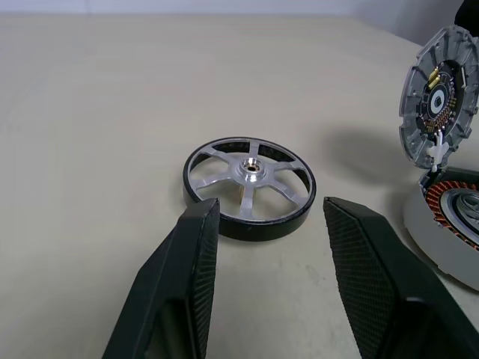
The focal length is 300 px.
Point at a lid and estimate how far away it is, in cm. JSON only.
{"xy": [438, 108], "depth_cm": 20.0}
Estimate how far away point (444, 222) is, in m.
0.18
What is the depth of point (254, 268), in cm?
16.0
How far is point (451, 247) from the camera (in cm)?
16.6
